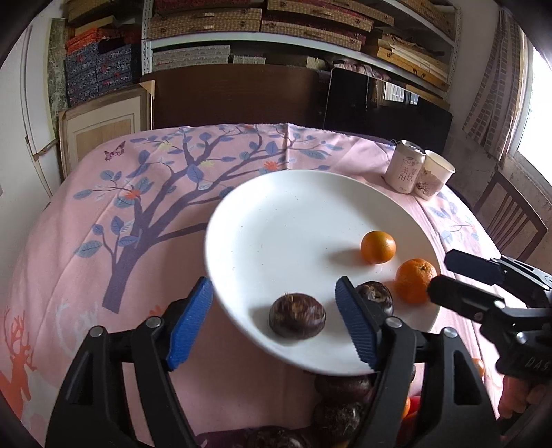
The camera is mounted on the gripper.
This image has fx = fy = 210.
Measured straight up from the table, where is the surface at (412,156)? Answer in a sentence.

It's 7.4 cm up.

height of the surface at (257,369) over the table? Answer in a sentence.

Its height is 0.0 cm.

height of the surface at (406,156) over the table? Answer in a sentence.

Its height is 6.8 cm.

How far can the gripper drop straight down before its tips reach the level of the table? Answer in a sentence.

The tips are 5.9 cm up.

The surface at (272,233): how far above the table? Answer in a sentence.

Its height is 0.0 cm.

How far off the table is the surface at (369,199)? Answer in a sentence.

It's 1.9 cm up.

